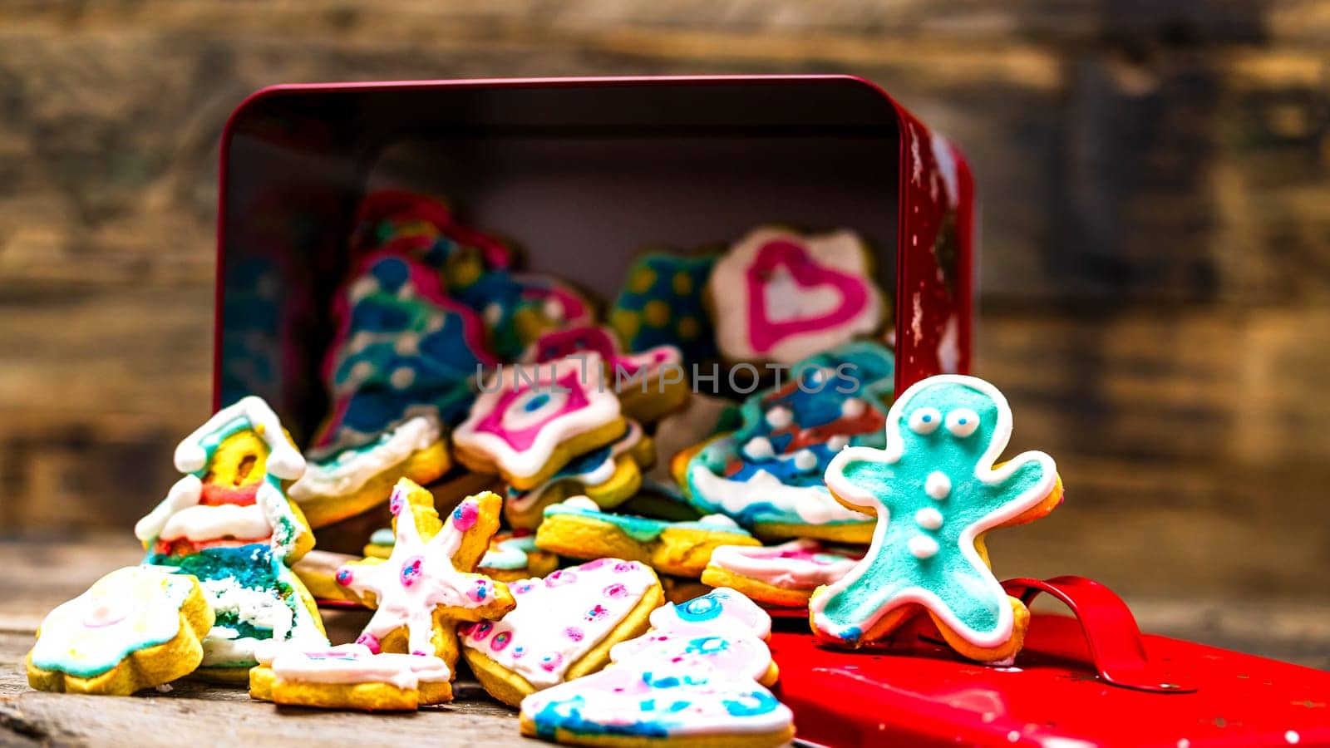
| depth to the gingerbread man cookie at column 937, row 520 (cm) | 55.9 |
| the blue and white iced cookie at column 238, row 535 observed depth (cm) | 58.3 |
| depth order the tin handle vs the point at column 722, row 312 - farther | point at column 722, row 312 |
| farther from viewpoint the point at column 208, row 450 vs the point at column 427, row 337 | point at column 427, row 337 |
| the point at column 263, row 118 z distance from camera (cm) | 66.1 |
